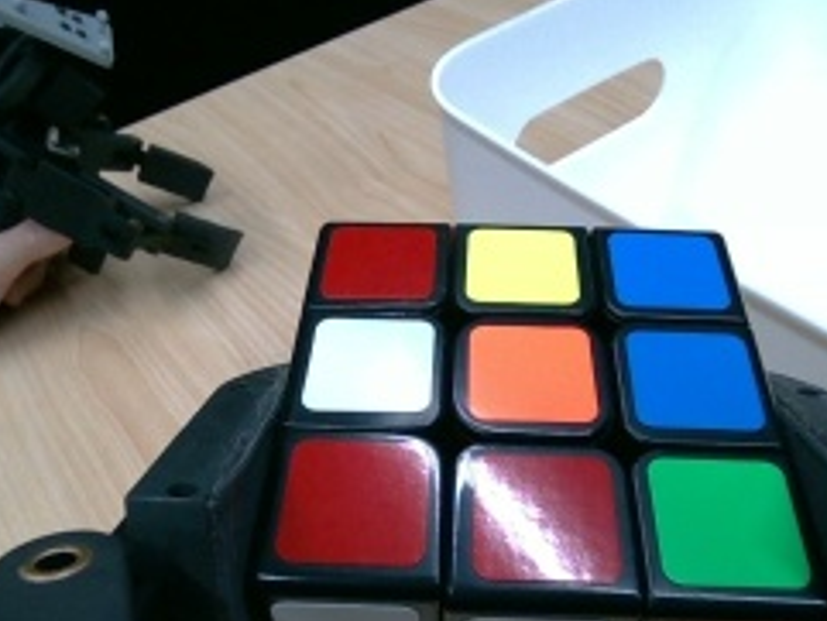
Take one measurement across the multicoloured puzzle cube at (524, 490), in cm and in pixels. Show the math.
Actual size: about 5.7 cm
Edges: (281, 486), (799, 495)
Size in pixels = sqrt((799 - 281)^2 + (495 - 486)^2) = 518 px
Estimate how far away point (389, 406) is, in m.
0.088
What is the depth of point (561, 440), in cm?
8.6
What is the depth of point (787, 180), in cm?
33.0
